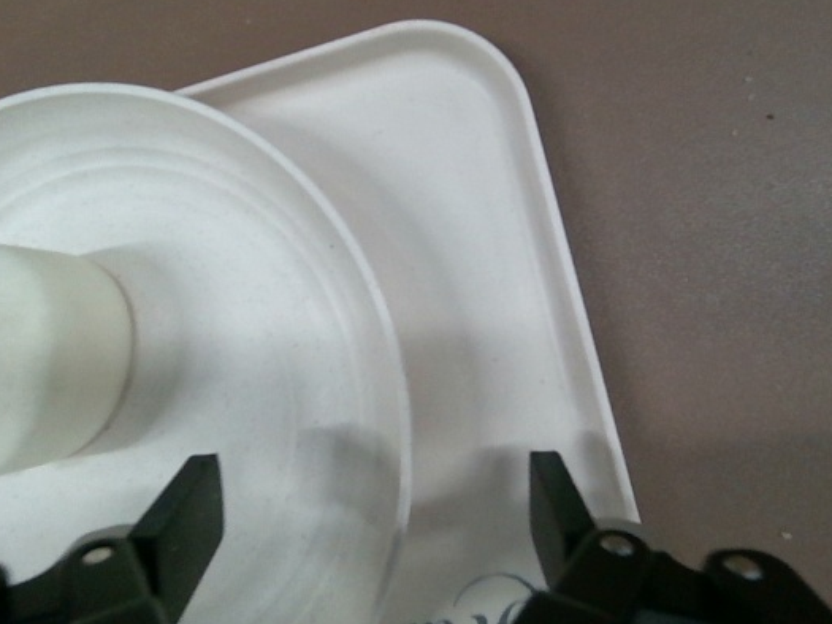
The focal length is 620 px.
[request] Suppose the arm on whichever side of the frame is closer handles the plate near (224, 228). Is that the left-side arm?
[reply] yes
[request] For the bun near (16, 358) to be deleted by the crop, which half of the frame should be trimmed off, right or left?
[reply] left
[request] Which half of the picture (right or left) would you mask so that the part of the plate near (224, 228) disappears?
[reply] left
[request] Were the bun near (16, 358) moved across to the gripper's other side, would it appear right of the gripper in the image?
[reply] yes
